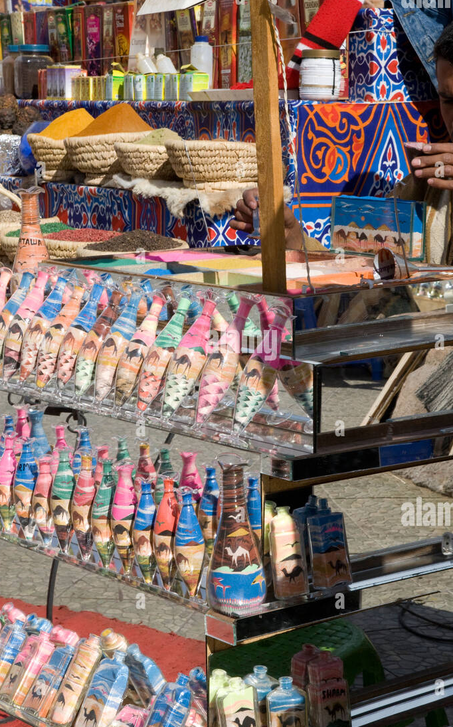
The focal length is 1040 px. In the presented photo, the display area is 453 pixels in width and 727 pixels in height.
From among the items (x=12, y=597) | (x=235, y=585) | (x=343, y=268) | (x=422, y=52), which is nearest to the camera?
(x=235, y=585)

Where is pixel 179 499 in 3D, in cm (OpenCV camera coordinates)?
(-8, 24, 180)

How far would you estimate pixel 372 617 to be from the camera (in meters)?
1.81

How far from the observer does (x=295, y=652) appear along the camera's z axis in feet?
6.05

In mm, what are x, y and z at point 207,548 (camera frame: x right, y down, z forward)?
(-32, 309, 1737)

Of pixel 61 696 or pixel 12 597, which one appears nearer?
pixel 61 696

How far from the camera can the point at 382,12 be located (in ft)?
14.4

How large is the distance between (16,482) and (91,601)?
0.86 metres

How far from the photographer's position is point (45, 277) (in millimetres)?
2246

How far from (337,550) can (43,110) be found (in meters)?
6.24

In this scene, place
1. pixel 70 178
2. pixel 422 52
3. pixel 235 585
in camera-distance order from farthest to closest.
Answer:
pixel 70 178 > pixel 422 52 > pixel 235 585

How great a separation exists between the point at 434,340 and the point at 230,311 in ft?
1.12

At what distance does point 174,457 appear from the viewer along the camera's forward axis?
9.41 ft

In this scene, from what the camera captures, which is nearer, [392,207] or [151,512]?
[151,512]

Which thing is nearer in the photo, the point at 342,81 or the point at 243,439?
the point at 243,439

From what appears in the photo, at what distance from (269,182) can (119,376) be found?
49 centimetres

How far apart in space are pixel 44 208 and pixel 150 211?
52.9 inches

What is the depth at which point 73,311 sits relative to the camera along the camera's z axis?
2.11 m

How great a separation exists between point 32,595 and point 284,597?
1.54m

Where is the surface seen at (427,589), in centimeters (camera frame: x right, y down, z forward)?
(35, 40, 183)

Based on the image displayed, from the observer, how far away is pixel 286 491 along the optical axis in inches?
69.2

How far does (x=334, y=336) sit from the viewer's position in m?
1.64

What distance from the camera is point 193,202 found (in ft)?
15.5
